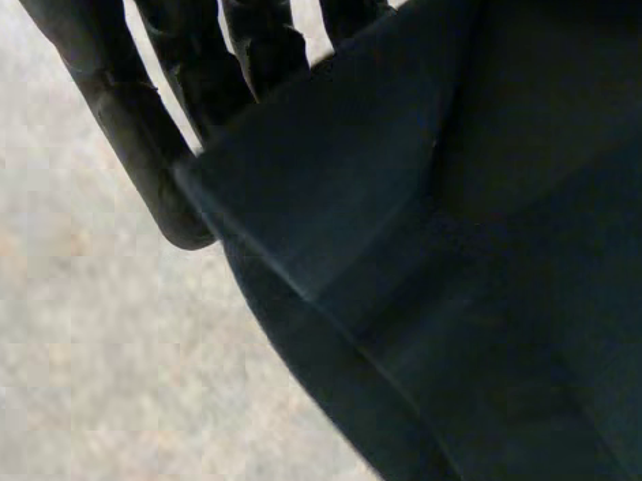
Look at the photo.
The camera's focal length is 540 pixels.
**Question:** Find the distance between the spot at (160, 241) and the spot at (218, 401).
[A] 18.5 cm
[B] 39.8 cm
[C] 8.6 cm
**Answer:** [A] 18.5 cm

**Question:** I want to know how far the spot at (10, 365) is from the spot at (72, 176).
[A] 20.2 cm
[B] 35.4 cm
**Answer:** [A] 20.2 cm

**Question:** Let me know the depth of the spot at (10, 365).
[A] 111.0 cm
[B] 53.5 cm
[C] 25.8 cm
[D] 230.3 cm
**Answer:** [B] 53.5 cm

**Question:** Is the spot at (104, 292) in excess of 34 cm from the lens?
[A] No
[B] Yes
**Answer:** [B] Yes

**Question:** Between the spot at (145, 374) and the spot at (104, 292), how far is it?
[A] 18.1 cm
[B] 5.1 cm
[C] 2.7 cm
[D] 9.6 cm
**Answer:** [D] 9.6 cm

**Question:** How far does the camera sit from the spot at (239, 446)?
[A] 120.4 cm
[B] 13.4 cm
[C] 57.9 cm
[D] 27.9 cm
**Answer:** [C] 57.9 cm

